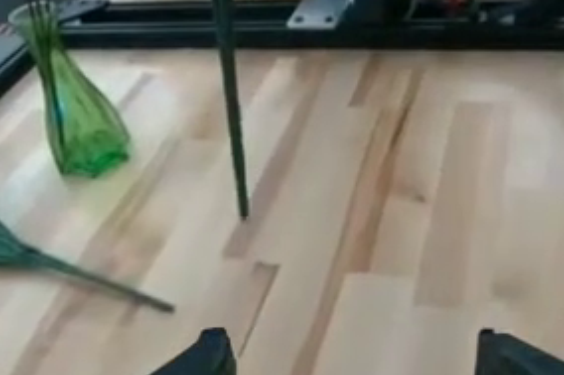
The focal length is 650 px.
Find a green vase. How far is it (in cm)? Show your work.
Pixel: (88, 137)
Opposite edges: (43, 3), (101, 174)
Size in the image = √((101 − 43)² + (174 − 3)²) = 181 px
Real size ≈ 13.4 cm
Distance from the camera = focal length × real size ÷ size in the image = 650 × 13.4 ÷ 181 = 48.1 cm
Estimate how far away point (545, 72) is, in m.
0.53
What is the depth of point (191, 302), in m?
0.40
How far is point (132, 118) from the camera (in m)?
0.58
